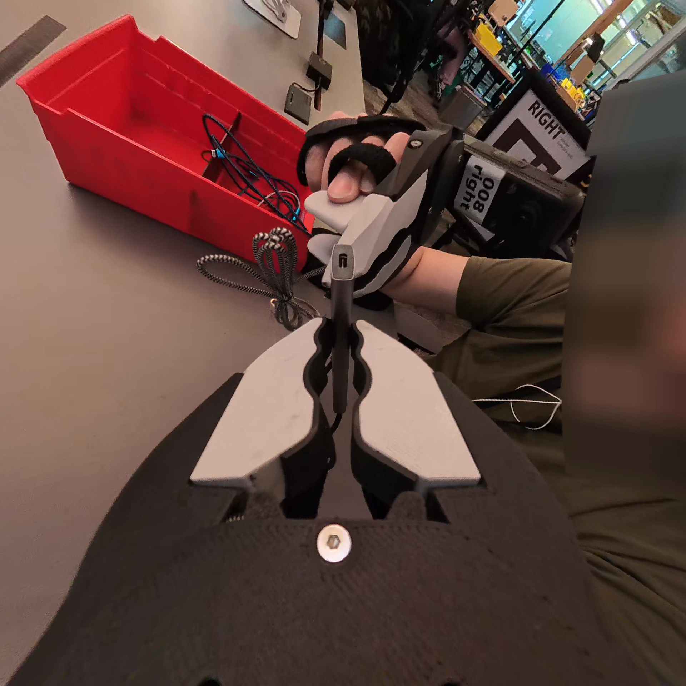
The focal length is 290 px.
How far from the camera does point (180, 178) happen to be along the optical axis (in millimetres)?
307

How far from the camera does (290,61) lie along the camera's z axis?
80.5 cm

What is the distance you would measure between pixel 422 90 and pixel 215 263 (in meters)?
4.832

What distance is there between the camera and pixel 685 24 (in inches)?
150.78

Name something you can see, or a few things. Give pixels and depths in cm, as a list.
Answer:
- hub (339,356): 13.7 cm
- grey table (111,352): 28.7 cm

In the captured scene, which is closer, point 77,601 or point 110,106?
point 77,601

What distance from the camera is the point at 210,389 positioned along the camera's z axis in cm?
31.9

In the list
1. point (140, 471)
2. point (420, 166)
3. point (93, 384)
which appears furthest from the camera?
point (93, 384)

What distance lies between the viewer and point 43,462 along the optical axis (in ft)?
0.762

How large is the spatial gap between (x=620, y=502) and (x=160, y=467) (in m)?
0.411

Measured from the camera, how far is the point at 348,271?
0.360 feet

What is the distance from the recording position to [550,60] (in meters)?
4.387

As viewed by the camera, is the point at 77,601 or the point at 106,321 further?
the point at 106,321

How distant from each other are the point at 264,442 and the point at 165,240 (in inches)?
15.38

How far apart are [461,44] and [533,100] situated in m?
4.208

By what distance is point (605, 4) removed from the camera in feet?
13.878

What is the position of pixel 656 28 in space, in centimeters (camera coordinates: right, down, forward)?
(462.9, -464.0, 424.5)

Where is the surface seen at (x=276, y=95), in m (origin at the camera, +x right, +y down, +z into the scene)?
(-0.161, -0.593, 0.691)
